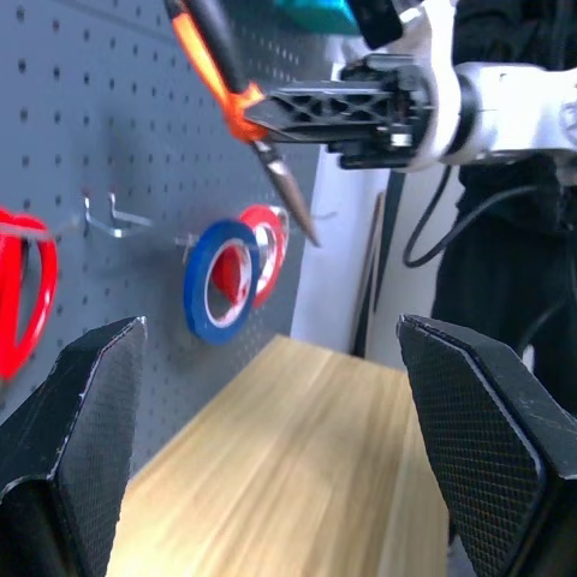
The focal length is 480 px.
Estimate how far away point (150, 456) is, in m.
0.471
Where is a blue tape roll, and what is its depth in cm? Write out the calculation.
Location: (222, 235)
Edges: (206, 341), (234, 221)
Size in the image = sqrt((234 - 206)^2 + (341 - 221)^2) = 123 px
Actual size: about 11.6 cm
Distance from the camera = focal length * actual size / size in the image = 480 * 11.6 / 123 = 45.3 cm
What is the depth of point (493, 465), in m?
0.069
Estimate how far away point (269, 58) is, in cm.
50.0
